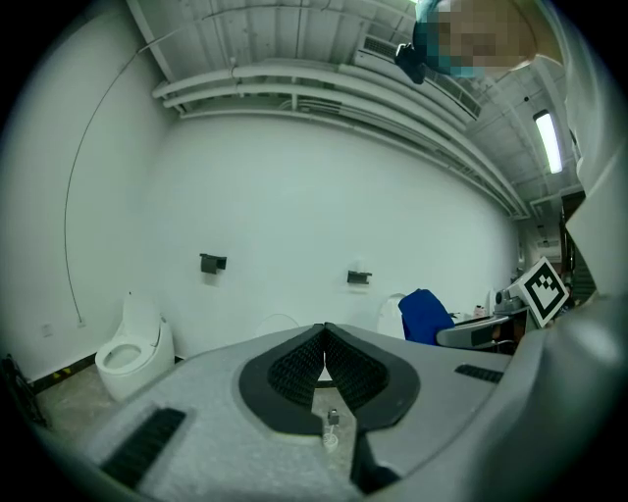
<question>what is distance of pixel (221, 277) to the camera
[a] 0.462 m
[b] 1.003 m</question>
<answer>[b] 1.003 m</answer>
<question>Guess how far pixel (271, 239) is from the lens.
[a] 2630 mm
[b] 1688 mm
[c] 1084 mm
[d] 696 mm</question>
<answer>[c] 1084 mm</answer>
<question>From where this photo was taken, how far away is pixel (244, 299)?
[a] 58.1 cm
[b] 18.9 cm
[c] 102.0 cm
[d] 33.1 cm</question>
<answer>[c] 102.0 cm</answer>
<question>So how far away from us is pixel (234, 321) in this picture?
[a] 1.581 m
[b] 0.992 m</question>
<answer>[b] 0.992 m</answer>
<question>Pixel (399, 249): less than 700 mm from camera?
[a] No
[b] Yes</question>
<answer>[a] No</answer>
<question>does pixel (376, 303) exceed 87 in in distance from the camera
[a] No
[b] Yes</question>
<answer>[a] No</answer>
